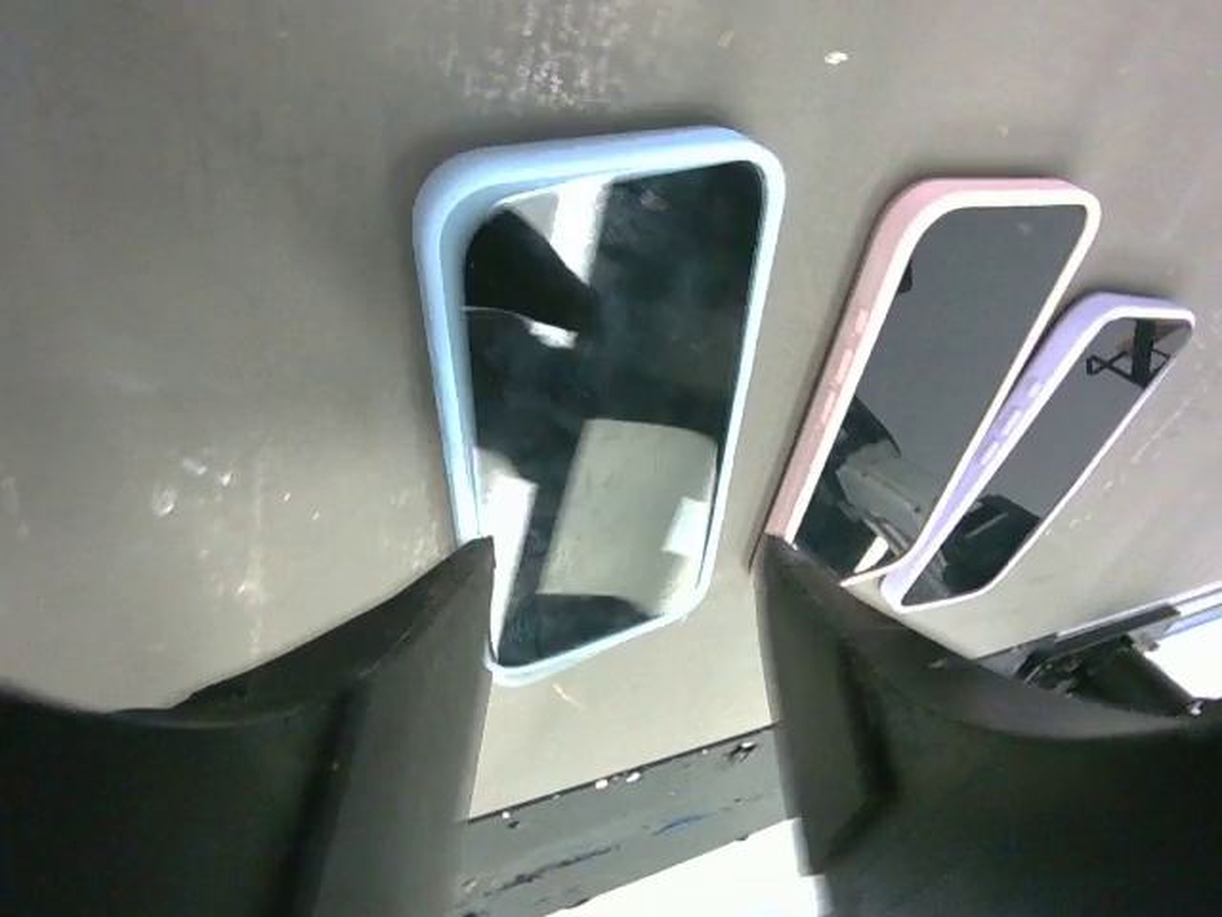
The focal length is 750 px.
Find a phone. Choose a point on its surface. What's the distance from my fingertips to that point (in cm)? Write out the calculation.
Where the fingertips would meet: pixel (625, 556), depth ≈ 14.9 cm
Phone: pixel (1104, 358), depth ≈ 26.5 cm
Forward = object depth − fingertip depth = 26.5 − 14.9 = 11.6 cm
Right of the fingertips ≈ 17.2 cm
Down from the fingertips ≈ -5.6 cm
Total distance = √(forward² + right² + down²) = √(11.6² + 17.2² + (-5.6)²) = 21.5 cm
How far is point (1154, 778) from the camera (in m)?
0.041
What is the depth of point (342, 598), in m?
0.189
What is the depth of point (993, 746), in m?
0.051
